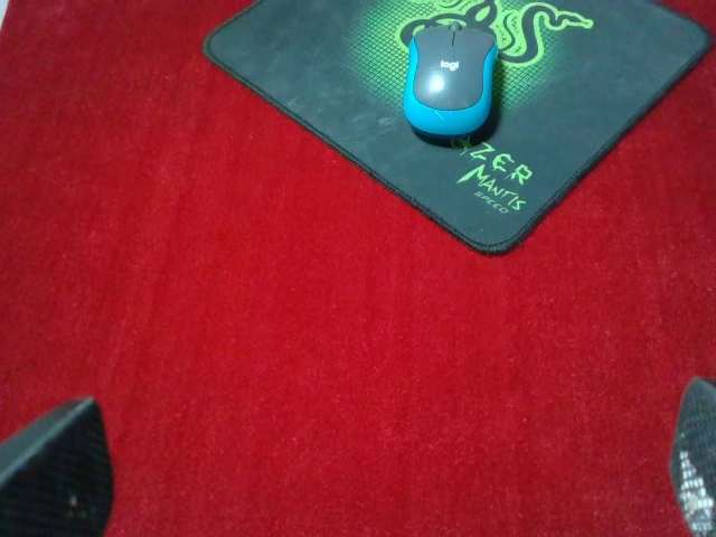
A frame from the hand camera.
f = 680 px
What's the offset between my fingertips and the green snake logo at (516, 28), per axis of my own frame?
10.7 cm right, then 4.5 cm up, then 41.1 cm forward.
how far in front of the tool tip is the mouse at (451, 64), along the approach
33.5 cm.
Which direction and how far sideways to align the fingertips with the mouse at (451, 64)?
5.2 cm right.
